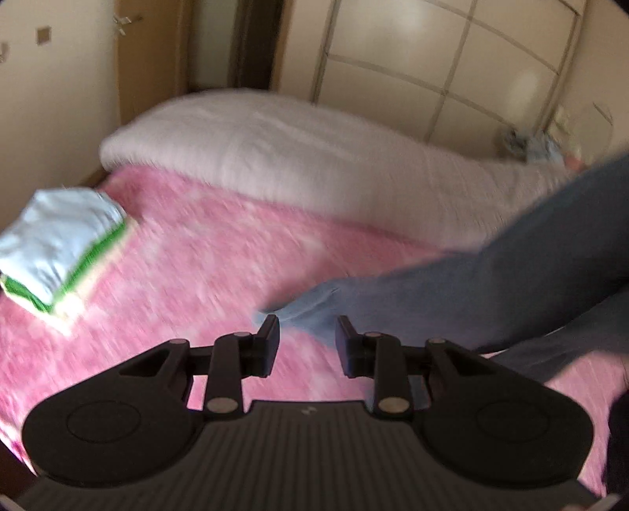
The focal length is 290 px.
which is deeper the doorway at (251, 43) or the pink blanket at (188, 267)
doorway
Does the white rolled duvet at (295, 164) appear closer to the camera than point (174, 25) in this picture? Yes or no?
yes
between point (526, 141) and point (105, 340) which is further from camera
point (526, 141)
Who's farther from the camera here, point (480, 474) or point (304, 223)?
point (304, 223)
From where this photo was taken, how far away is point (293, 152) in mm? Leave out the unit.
788
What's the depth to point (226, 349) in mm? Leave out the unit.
92
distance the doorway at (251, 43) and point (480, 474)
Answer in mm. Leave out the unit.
3253
